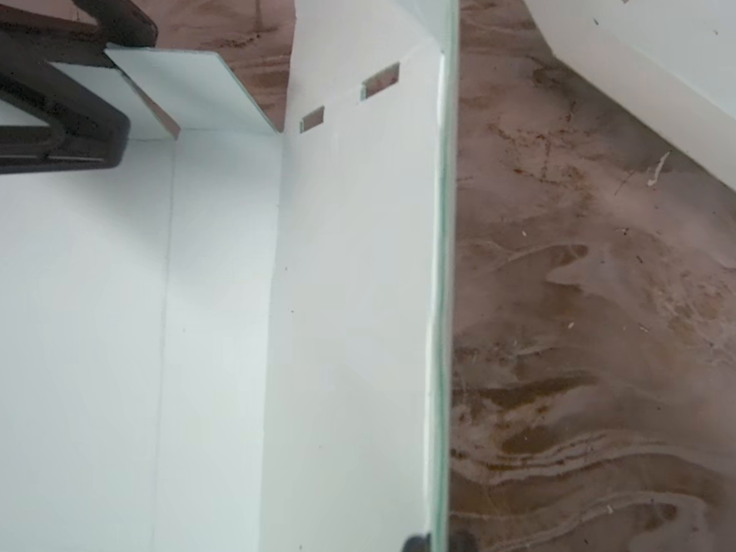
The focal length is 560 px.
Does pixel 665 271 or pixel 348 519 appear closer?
pixel 348 519

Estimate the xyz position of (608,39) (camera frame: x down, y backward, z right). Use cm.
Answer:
(-10.4, -24.5, 11.3)

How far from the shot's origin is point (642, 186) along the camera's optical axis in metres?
0.223

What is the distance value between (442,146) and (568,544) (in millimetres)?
150

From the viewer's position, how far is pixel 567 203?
22.7 cm

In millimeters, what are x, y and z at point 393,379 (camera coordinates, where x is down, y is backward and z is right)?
(19, -111, 6)

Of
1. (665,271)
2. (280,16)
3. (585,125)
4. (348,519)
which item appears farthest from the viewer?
(280,16)

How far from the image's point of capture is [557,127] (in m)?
0.238

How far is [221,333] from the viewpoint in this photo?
0.204m

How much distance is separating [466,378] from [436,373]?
0.123 meters

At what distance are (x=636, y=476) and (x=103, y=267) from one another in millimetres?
201

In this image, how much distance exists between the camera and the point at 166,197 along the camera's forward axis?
0.210 m

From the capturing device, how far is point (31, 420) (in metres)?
0.217

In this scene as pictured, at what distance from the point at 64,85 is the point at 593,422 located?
0.187m

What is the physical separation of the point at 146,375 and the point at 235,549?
63 millimetres

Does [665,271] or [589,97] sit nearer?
[665,271]

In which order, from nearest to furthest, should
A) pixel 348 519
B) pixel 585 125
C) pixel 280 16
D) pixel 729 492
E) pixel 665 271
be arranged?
pixel 348 519, pixel 729 492, pixel 665 271, pixel 585 125, pixel 280 16

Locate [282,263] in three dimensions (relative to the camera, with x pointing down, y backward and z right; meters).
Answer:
(-0.004, -0.190, -0.027)

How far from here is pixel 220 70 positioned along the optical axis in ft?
0.574

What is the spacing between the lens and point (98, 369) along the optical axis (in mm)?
212

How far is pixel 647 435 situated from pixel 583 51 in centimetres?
15.7

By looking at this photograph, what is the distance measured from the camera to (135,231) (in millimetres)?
211

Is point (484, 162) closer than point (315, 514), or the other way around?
point (315, 514)
